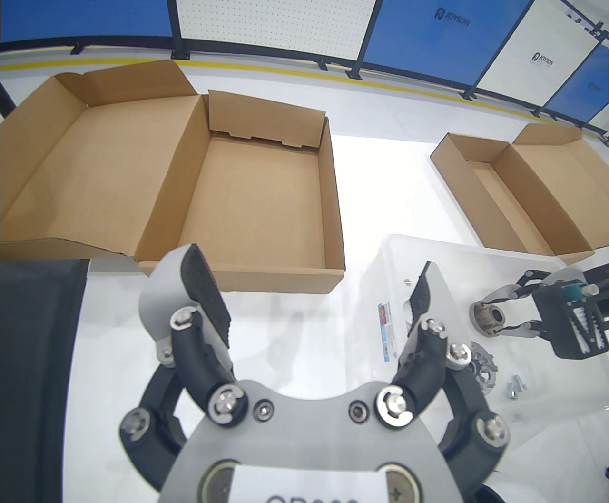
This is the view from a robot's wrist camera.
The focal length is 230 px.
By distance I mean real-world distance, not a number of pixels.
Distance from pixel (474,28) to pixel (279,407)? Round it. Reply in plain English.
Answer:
As the crow flies, pixel (279,407) to pixel (474,28) is 2.56 m.
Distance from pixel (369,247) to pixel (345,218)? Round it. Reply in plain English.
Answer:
As the crow flies, pixel (345,218) to pixel (369,247) is 0.06 m.
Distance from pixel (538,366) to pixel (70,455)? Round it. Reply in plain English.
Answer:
As the crow flies, pixel (70,455) to pixel (538,366) is 0.60 m.
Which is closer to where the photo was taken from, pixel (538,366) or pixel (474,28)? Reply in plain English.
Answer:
Of pixel (538,366) and pixel (474,28), the one in front from the camera's view is pixel (538,366).
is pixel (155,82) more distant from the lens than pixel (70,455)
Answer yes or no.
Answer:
Yes.
